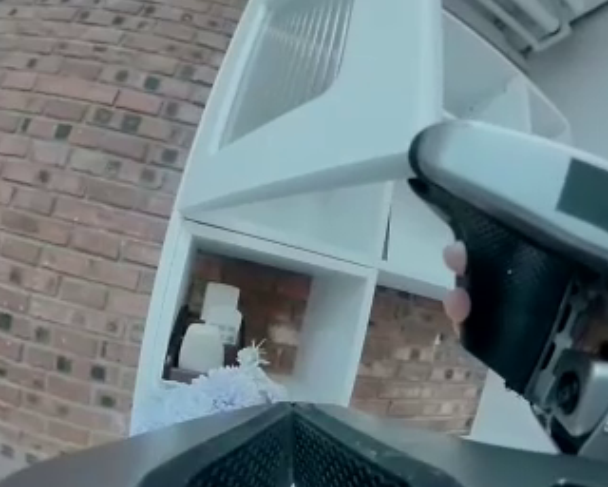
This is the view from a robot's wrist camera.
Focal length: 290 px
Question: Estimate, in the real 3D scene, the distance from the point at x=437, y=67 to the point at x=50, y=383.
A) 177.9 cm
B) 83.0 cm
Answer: B) 83.0 cm

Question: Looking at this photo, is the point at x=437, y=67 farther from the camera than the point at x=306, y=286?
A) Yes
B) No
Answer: B) No

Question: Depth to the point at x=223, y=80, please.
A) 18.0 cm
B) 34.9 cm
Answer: B) 34.9 cm

